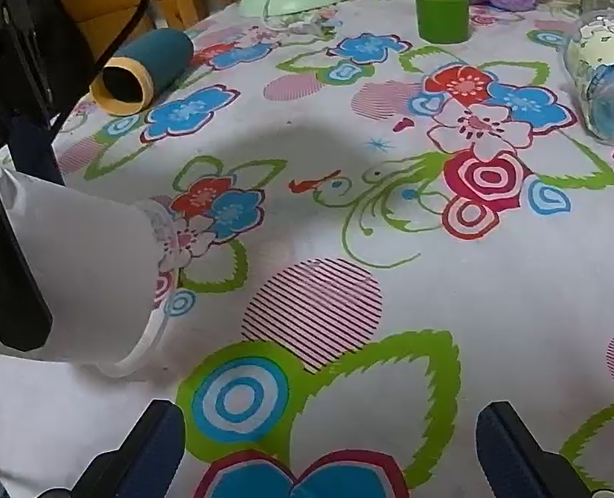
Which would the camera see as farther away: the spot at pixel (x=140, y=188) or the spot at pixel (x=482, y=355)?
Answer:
the spot at pixel (x=140, y=188)
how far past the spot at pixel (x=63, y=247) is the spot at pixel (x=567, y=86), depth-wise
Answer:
17 cm
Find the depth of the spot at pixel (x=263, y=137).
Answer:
31 cm
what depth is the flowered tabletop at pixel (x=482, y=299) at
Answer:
18 cm
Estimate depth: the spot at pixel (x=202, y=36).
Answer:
55 cm
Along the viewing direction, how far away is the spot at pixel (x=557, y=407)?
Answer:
14 cm
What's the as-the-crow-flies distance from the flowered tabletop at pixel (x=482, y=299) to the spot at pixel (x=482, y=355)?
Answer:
3 cm
